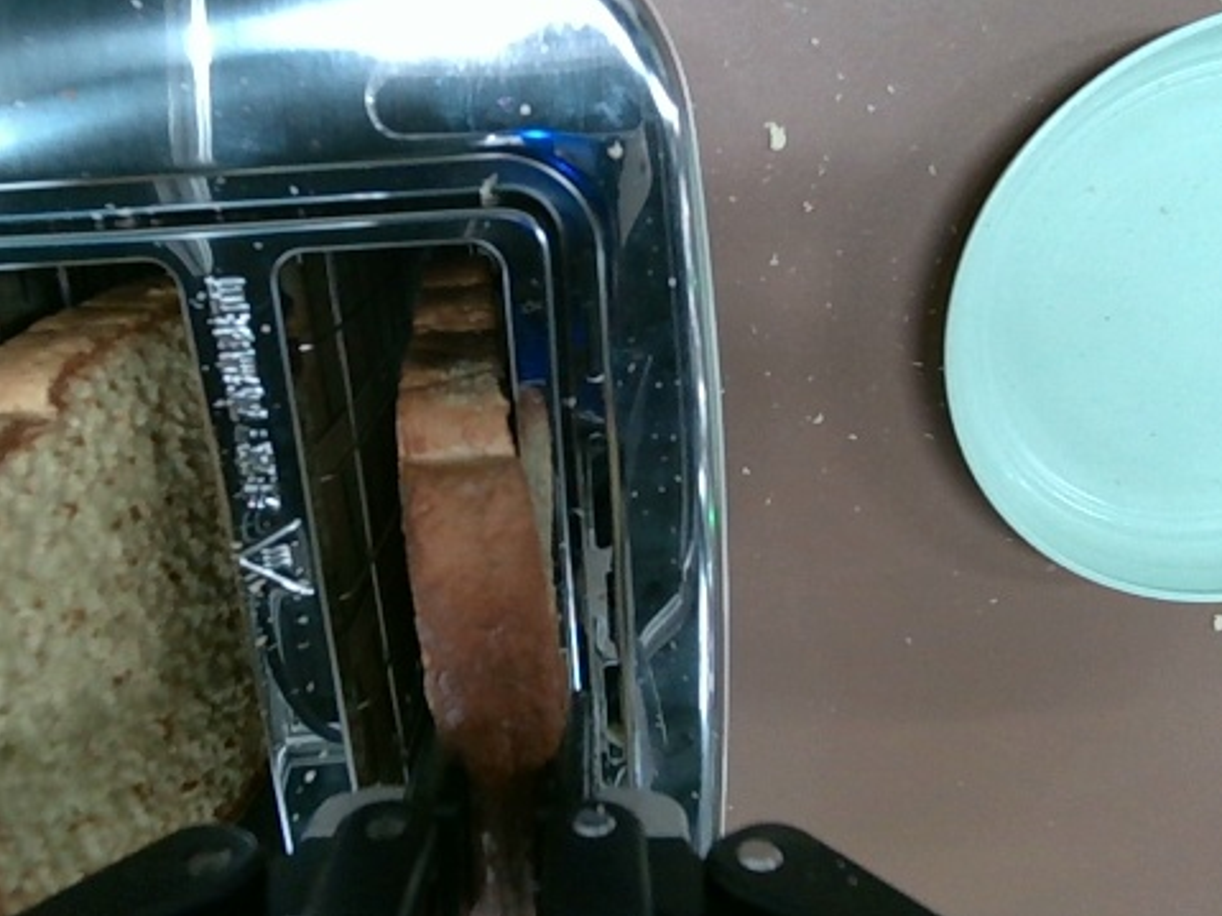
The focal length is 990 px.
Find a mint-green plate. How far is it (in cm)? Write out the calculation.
Position in the image: (1164, 322)
Edge pixels: (1164, 36), (1164, 598)
Size in pixels = 598 - 36 = 562 px
True size ≈ 19.0 cm
Distance = focal length × true size / size in pixels = 990 × 19.0 / 562 = 33.5 cm
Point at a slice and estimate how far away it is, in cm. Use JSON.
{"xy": [19, 644], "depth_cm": 14.3}
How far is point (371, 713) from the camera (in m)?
0.189
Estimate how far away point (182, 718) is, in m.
0.183
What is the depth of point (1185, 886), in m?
0.412
